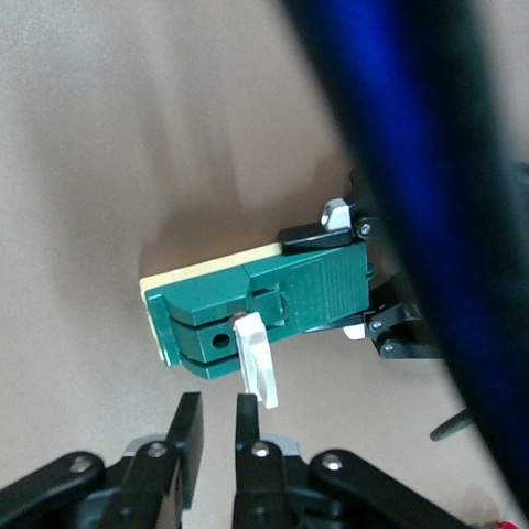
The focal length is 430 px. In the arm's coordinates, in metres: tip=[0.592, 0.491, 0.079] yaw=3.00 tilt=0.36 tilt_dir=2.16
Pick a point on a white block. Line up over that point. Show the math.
White block: pixel (257, 369)
Spot straight below the gripper: (201, 359)
Gap right in the picture ~ 0.022 m
Gap up in the picture ~ 0.001 m
Picture right, in the arm's axes = (cos(yaw), sin(yaw)) = (cos(3.00), sin(3.00)) = (-0.990, 0.141)
Picture up, in the arm's axes = (-sin(yaw), cos(yaw)) = (-0.141, -0.990)
Move = gap right * picture right + gap up * picture up = 0.022 * (-0.990, 0.141) + 0.001 * (-0.141, -0.990) = (-0.022, 0.002) m
Target = tip + move = (0.592, 0.491) + (-0.022, 0.002) = (0.570, 0.493) m
Distance to move = sqrt((-0.022)**2 + 0.002**2) = 0.022 m
Lined up already (within 0.02 m)? 0.022 >= 0.02, so no
